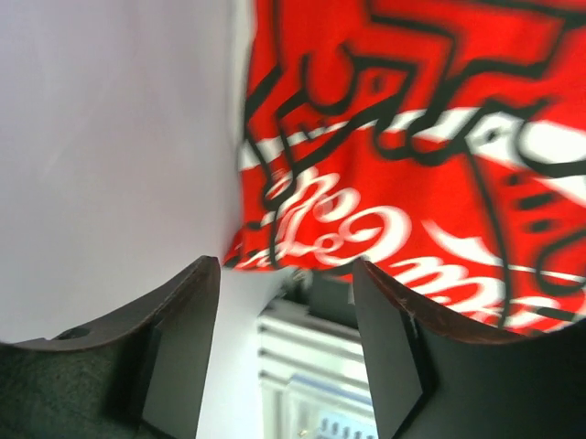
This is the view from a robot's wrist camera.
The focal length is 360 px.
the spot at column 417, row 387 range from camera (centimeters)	7.6
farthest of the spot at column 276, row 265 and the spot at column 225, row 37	spot at column 276, row 265
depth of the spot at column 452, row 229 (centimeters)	18.9
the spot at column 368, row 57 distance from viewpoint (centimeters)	18.7
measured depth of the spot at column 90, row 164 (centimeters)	14.0
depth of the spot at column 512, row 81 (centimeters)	16.4
